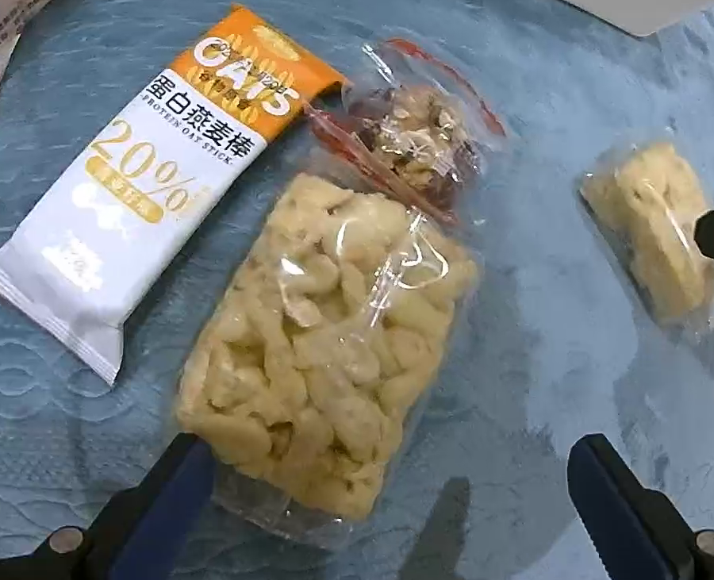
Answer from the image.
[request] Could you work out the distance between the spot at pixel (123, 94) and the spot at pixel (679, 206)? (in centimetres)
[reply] 22.3 cm
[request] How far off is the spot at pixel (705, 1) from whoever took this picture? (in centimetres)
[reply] 17.2 cm
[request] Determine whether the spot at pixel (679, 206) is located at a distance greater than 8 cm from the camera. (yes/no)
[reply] yes
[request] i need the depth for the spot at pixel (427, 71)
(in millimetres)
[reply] 178 mm
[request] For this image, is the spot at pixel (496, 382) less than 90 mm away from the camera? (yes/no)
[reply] no
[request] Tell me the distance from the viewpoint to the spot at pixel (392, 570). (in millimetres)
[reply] 148 mm
